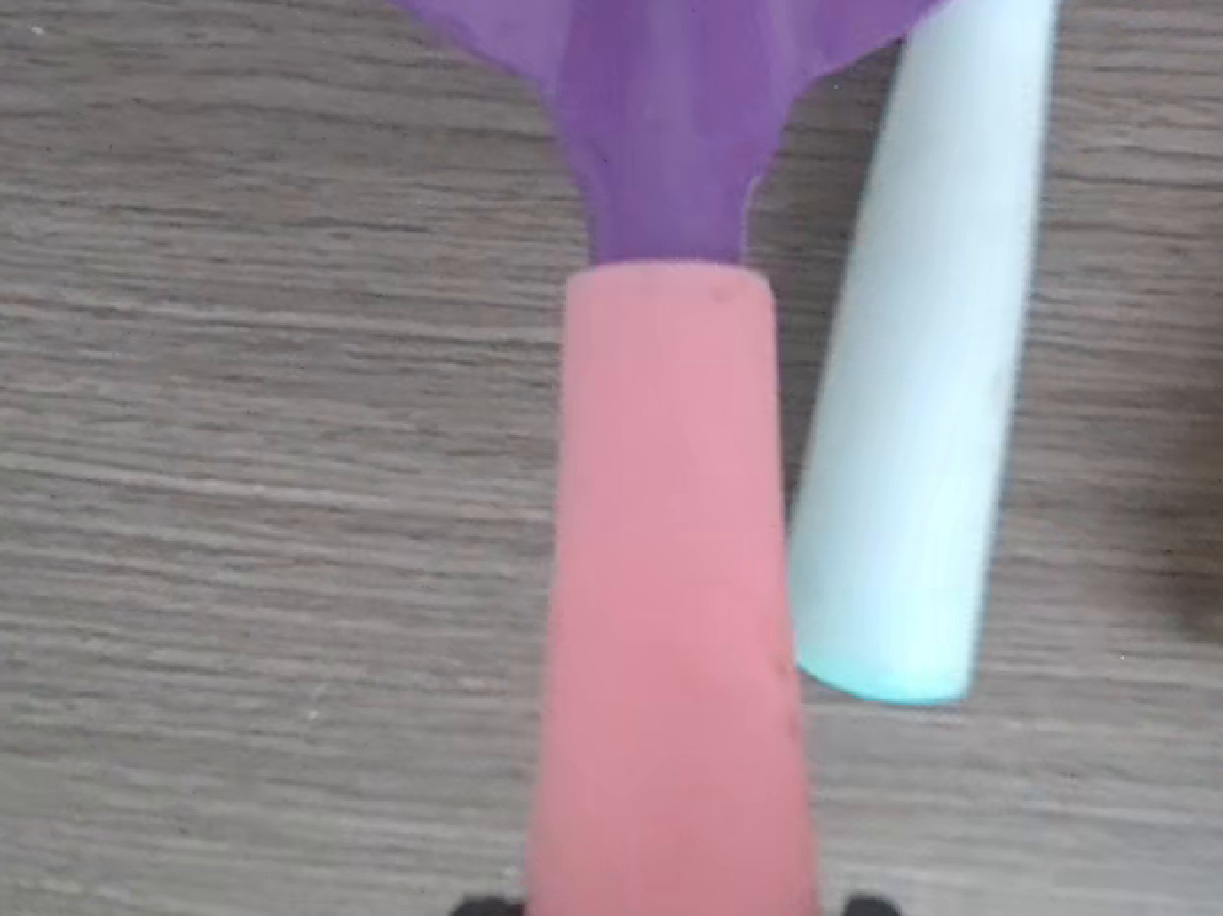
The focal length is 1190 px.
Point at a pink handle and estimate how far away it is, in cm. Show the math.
Position in the image: (677, 911)
Endpoints: (529, 837), (812, 837)
Apparent span = 812 - 529 = 283 px
Real span: about 1.7 cm
Depth = focal length * real span / apparent span = 1190 * 1.7 / 283 = 7.1 cm
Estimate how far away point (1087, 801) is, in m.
0.171
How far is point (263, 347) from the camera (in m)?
0.175
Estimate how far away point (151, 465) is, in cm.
17.6
